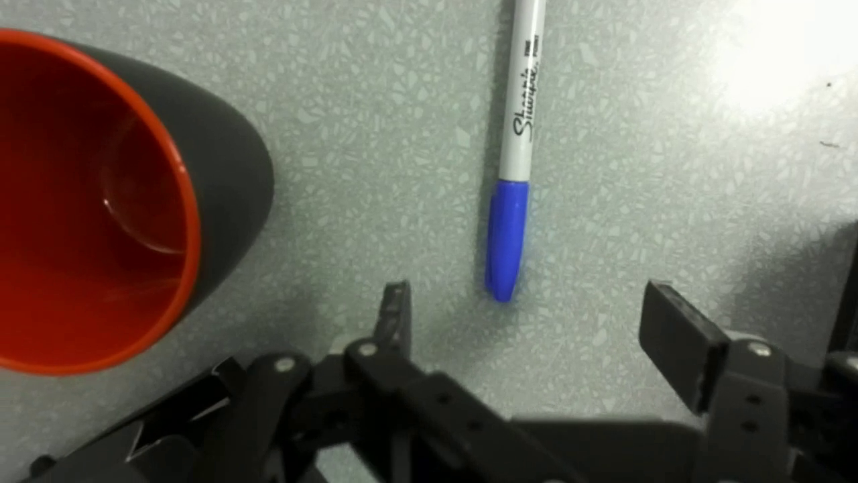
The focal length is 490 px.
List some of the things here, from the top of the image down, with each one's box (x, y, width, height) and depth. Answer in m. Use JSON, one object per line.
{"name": "blue sharpie marker", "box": [485, 0, 61, 302], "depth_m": 0.194}
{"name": "black and red cup", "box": [0, 30, 273, 344], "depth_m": 0.201}

